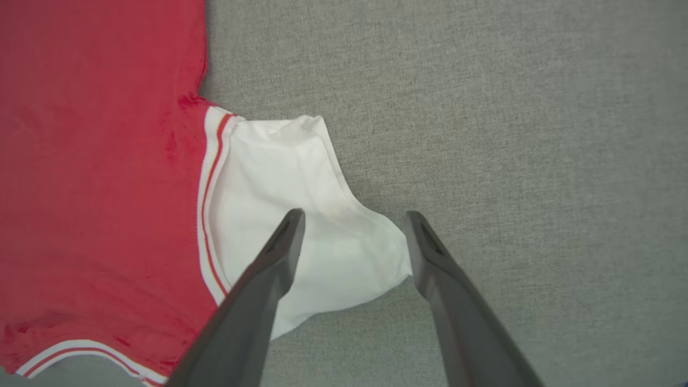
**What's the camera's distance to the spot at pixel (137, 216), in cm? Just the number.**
15.9

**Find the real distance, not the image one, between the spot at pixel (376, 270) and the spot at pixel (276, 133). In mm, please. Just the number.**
96

